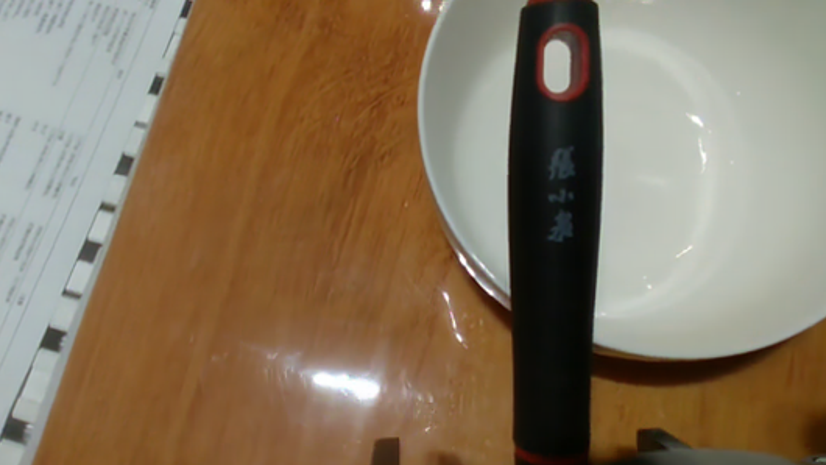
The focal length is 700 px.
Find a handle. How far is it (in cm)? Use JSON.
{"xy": [554, 161], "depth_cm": 18.6}
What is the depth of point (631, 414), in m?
0.32
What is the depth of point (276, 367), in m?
0.33
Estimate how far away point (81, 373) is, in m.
0.34
